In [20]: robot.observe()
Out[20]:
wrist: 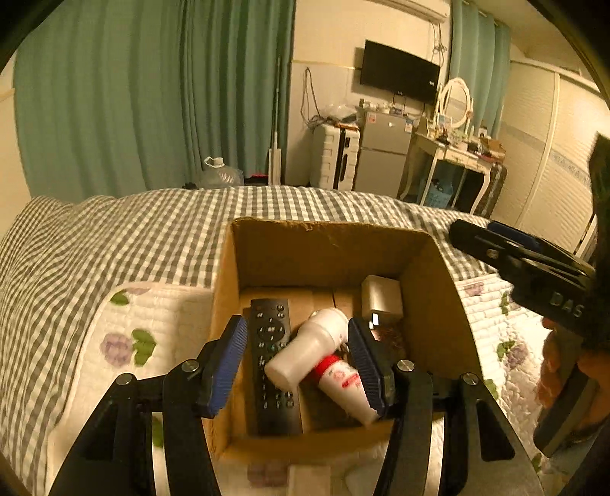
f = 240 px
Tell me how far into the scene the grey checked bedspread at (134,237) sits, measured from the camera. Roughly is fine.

32 centimeters.

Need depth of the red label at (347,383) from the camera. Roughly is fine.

19 centimeters.

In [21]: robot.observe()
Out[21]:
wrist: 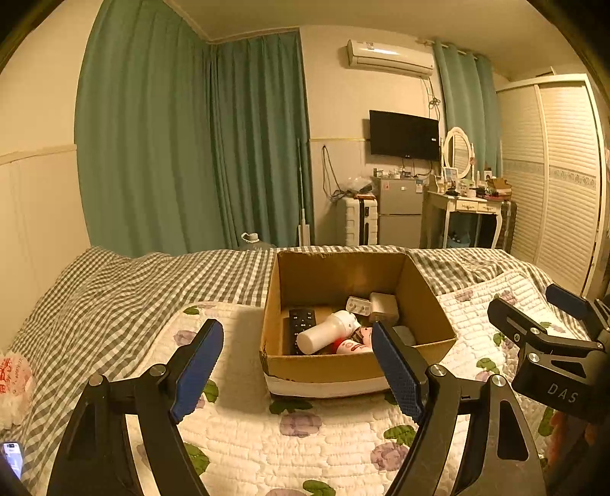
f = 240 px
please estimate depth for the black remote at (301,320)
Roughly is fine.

36 centimeters.

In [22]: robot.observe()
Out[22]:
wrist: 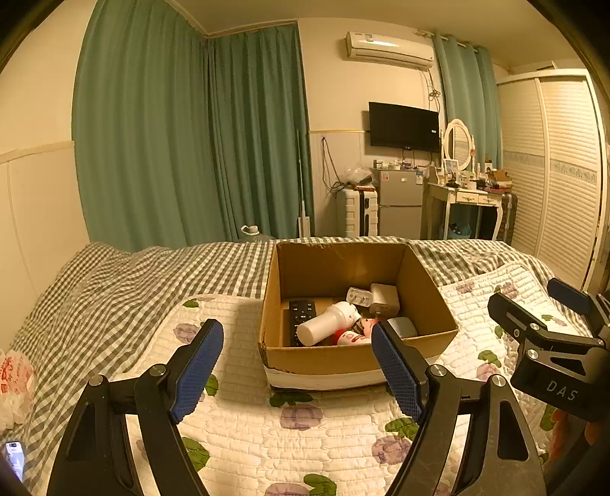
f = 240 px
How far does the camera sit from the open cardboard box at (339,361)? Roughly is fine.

21 centimeters.

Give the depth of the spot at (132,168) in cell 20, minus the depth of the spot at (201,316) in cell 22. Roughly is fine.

69 centimeters.

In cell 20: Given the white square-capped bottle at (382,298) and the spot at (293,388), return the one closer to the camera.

The spot at (293,388).

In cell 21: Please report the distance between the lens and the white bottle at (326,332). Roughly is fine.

31 centimeters.

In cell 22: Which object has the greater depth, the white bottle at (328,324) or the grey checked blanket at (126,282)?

The grey checked blanket.

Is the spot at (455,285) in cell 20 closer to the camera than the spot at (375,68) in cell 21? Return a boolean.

True

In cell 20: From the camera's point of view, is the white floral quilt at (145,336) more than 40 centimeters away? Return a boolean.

False

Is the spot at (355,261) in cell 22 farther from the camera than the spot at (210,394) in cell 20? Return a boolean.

True

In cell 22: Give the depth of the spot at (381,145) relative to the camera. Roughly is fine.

188 centimeters.

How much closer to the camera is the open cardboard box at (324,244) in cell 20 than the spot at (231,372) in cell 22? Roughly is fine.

4 centimeters.

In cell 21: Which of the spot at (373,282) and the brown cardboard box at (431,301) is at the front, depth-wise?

The brown cardboard box at (431,301).

